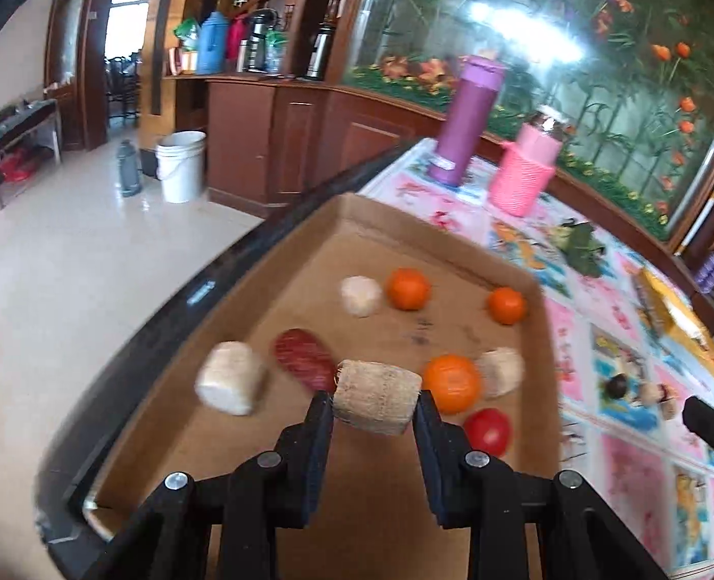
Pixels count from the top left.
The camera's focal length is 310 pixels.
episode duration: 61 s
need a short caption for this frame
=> A black gripper holds a pale, cylinder-like piece above a shallow cardboard box on a table.
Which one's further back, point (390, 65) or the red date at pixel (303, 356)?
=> Point (390, 65) is the farther one.
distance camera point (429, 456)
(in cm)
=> Looks like 8.1 cm.
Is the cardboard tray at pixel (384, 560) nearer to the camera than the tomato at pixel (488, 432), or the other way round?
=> That's the cardboard tray.
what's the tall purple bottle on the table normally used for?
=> holding drinks
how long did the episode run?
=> The episode ran for 61 s.
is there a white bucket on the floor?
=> Yes, a white bucket is standing on the floor near the wooden cabinet.
